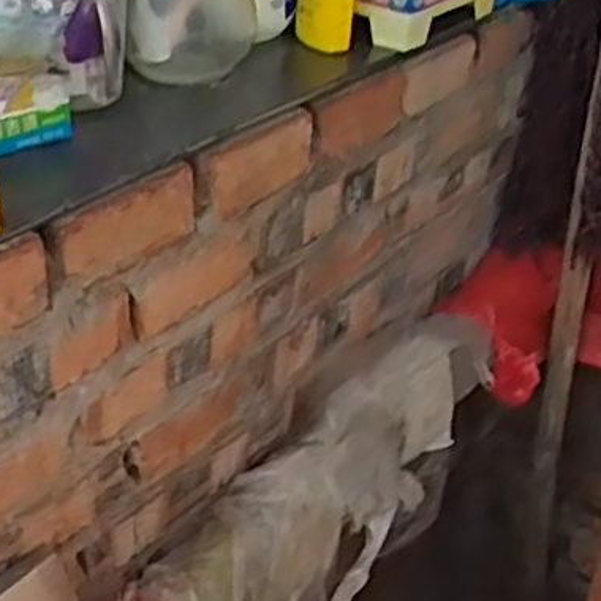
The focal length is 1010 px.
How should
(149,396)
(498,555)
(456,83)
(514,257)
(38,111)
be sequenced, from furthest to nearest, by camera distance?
1. (498,555)
2. (514,257)
3. (456,83)
4. (149,396)
5. (38,111)

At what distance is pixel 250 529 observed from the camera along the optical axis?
767 mm

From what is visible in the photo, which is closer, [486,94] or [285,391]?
[285,391]

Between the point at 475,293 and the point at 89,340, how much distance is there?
590mm

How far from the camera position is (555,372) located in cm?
119.3

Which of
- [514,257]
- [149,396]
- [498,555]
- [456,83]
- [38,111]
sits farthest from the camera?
[498,555]

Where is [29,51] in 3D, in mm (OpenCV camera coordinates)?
(-161, -148, 597)

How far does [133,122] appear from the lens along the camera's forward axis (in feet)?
2.458

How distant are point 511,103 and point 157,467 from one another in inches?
21.23

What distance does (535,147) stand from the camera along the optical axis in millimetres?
1079

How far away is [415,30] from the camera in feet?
2.766

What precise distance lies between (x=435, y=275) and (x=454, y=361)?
116 millimetres

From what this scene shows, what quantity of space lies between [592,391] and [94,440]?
0.898 meters

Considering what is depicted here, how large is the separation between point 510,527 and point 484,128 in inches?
26.07

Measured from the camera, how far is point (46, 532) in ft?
2.236

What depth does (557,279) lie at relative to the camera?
1139 mm

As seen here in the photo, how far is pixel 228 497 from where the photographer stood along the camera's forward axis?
815 mm

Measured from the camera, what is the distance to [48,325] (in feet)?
2.002

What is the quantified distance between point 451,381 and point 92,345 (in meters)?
0.429

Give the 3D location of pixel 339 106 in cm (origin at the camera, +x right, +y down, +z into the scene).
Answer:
(3.0, -15.1, 78.7)

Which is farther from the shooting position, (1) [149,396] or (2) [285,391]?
(2) [285,391]

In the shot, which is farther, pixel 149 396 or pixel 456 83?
pixel 456 83

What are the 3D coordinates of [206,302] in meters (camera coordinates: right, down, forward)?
(-0.069, 0.002, 0.743)
